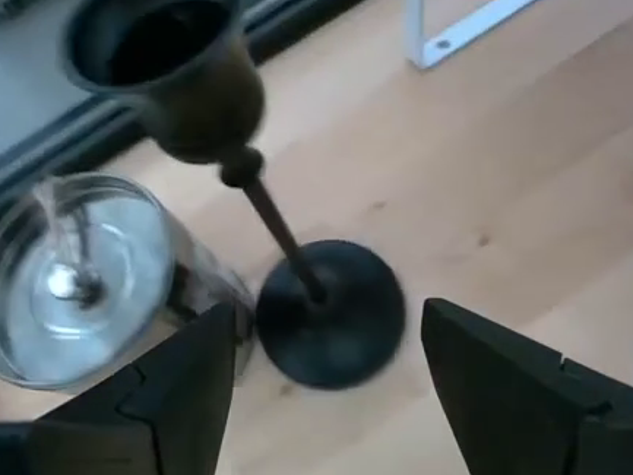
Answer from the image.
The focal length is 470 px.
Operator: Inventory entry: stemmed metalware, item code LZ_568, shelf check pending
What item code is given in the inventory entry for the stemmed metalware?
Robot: The item code is LZ_568.
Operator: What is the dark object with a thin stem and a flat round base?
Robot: a candlestick holder or goblet
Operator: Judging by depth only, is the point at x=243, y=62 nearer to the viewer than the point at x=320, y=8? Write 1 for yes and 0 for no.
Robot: 1
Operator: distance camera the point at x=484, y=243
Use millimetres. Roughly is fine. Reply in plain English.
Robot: The distance from the camera to the point at x=484, y=243 is 222 mm.
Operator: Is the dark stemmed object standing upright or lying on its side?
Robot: It is standing upright on its base.
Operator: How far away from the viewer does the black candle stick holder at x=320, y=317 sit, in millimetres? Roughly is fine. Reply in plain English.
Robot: Measured from the camera, the black candle stick holder at x=320, y=317 is 215 mm away.
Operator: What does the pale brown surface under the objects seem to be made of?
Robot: It seems to be made of wood.
